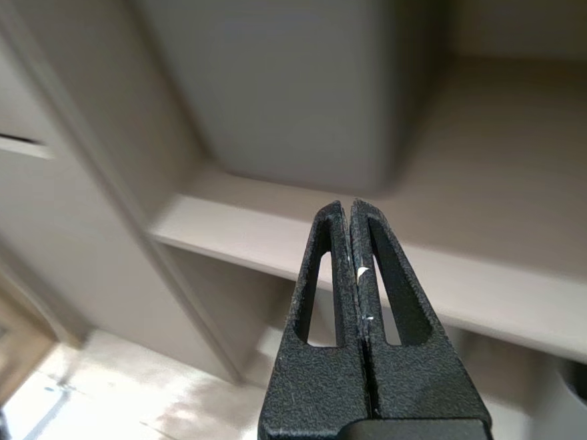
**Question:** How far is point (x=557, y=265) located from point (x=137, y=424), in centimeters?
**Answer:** 77.0cm

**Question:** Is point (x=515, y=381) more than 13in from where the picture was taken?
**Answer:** yes

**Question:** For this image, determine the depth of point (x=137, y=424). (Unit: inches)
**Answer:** About 31.5in.

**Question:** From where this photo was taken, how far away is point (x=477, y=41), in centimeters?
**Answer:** Somewhere near 60.8cm.

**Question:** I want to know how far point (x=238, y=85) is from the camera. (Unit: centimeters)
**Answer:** I'd estimate 40.0cm.

